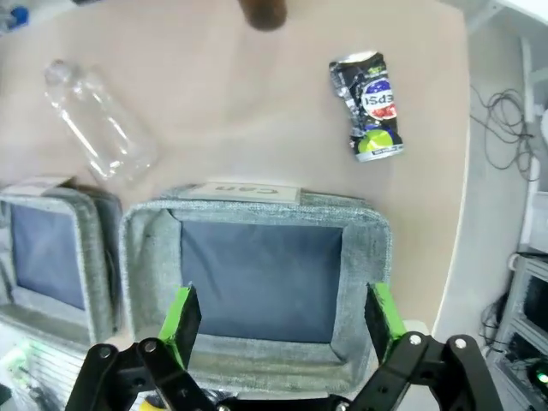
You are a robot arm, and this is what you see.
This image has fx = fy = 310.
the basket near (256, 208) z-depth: 11.7 in
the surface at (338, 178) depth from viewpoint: 14.5 in
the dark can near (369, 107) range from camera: 12.5 in
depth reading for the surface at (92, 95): 15.0 in
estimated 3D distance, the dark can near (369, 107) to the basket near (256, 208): 6.5 in
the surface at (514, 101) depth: 44.0 in
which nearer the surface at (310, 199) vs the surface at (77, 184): The surface at (310, 199)
